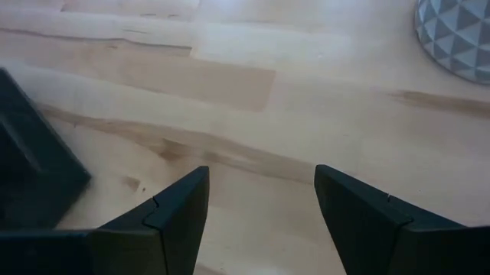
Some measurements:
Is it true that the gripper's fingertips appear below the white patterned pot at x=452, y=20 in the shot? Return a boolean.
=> true
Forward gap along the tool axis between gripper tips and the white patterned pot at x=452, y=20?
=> 82 millimetres
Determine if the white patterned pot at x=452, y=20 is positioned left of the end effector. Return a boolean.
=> false
